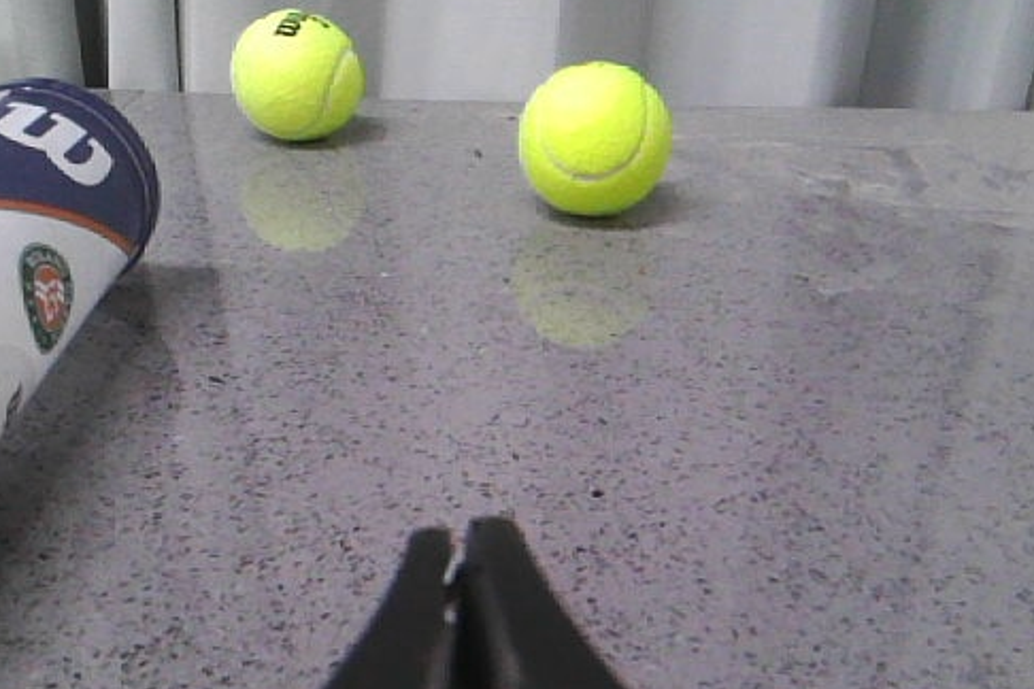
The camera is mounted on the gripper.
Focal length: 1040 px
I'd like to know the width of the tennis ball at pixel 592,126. Around 65 millimeters across.
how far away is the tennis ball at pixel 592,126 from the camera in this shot Its depth is about 437 millimeters.
